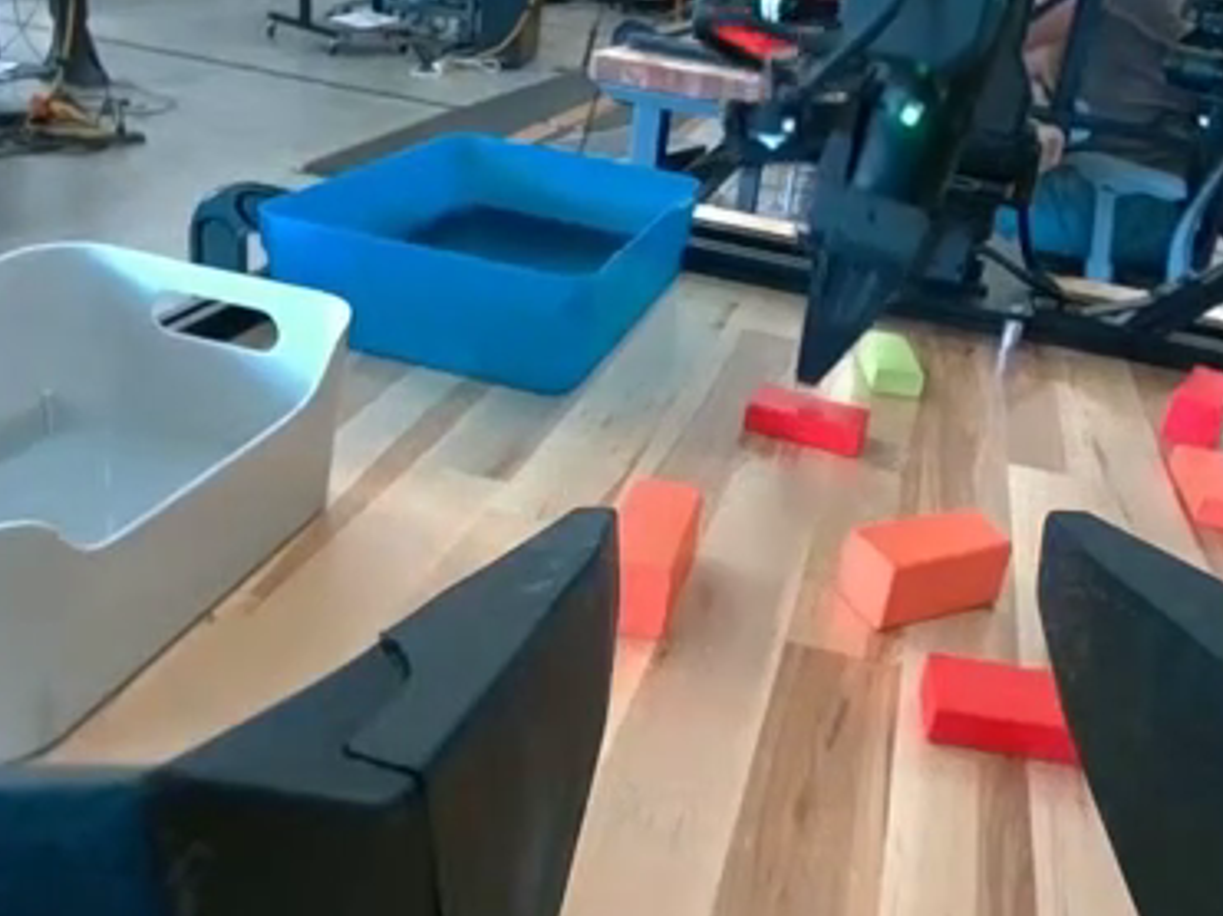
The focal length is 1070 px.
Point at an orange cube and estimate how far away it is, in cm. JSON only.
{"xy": [1211, 482], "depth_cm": 54.3}
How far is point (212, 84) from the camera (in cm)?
431.1
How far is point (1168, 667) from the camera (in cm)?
8.1
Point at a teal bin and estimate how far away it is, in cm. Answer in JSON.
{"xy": [433, 265], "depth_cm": 52.8}
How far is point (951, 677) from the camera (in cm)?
36.6
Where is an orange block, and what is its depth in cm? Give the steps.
Pixel: (924, 565)
Edge pixels: (838, 584), (1006, 551)
Apparent span = √((1006 - 838)² + (584 - 551)²) = 171 px
Real span ≈ 6.8 cm
Distance from the camera = focal length · real span / apparent span = 1070 · 6.8 / 171 = 42.5 cm
